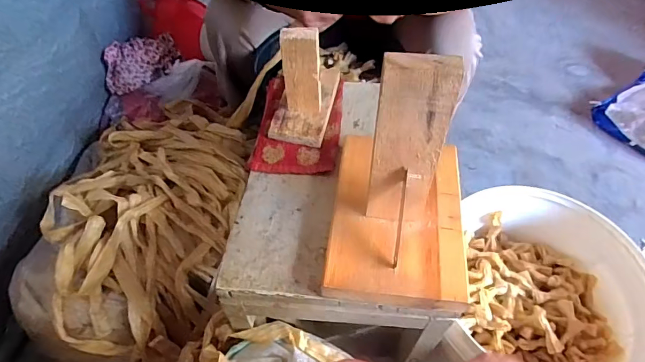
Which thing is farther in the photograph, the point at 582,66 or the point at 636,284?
the point at 582,66

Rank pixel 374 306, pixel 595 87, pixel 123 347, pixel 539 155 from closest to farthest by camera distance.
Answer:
pixel 374 306 < pixel 123 347 < pixel 539 155 < pixel 595 87

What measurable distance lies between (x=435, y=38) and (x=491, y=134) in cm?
54.8

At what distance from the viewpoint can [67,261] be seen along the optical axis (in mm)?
600

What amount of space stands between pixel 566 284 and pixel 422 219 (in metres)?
0.346

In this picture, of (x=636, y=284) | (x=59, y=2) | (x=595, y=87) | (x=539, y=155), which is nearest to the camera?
(x=636, y=284)

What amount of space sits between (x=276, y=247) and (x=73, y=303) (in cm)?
39.1

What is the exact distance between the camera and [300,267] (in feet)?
1.419

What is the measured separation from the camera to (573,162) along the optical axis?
1102 millimetres

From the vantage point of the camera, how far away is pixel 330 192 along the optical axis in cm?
48.9

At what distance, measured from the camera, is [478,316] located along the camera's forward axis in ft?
1.866

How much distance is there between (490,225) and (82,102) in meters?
0.951

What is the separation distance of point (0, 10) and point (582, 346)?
1.108 metres

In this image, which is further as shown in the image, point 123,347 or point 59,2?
point 59,2

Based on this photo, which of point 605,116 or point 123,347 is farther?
point 605,116

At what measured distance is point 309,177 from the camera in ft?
1.661

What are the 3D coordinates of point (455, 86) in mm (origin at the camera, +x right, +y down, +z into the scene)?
(97, -69, 296)

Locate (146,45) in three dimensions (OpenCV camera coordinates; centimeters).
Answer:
(-46.7, -36.1, 107.3)

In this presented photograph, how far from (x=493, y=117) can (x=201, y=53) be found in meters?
0.910

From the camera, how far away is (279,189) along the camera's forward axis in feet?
1.633

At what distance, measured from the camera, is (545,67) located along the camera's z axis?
1.401 meters

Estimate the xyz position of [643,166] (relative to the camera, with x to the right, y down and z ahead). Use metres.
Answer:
(0.861, -0.039, 1.085)

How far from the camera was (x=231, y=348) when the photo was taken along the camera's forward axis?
1.650 ft
